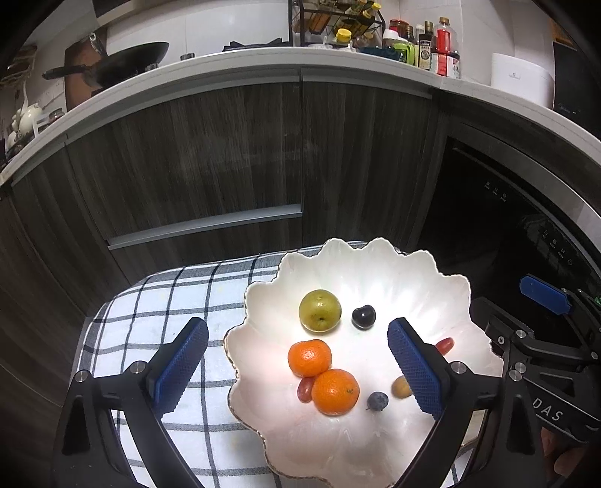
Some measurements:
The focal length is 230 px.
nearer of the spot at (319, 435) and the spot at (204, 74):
The spot at (319, 435).
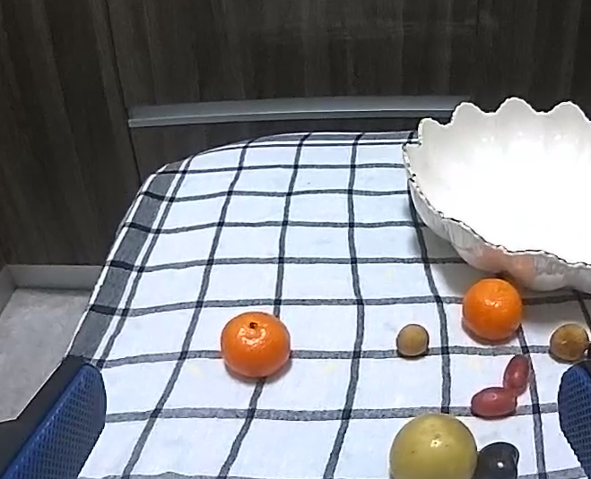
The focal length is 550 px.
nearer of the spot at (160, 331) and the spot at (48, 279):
The spot at (160, 331).
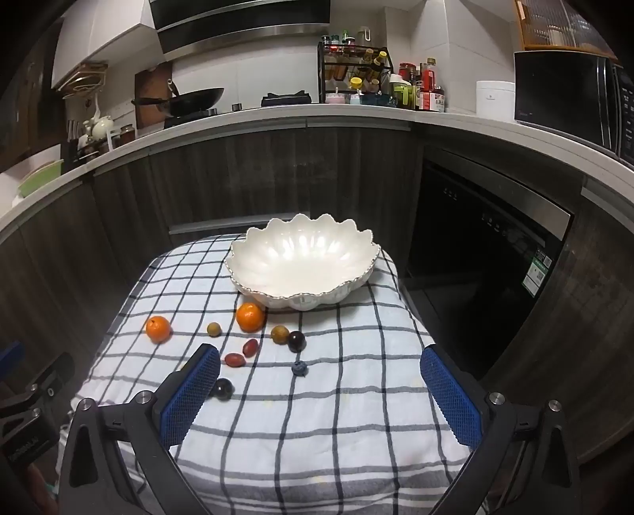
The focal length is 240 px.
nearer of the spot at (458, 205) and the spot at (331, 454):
The spot at (331, 454).
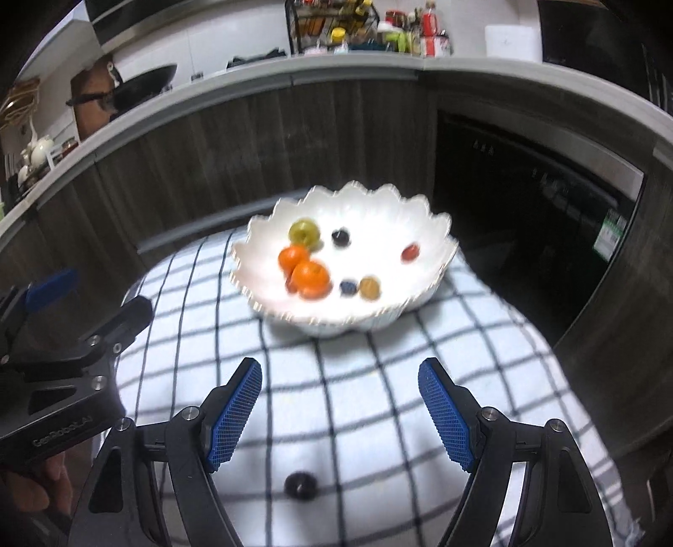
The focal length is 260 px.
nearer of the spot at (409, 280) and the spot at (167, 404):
The spot at (167, 404).
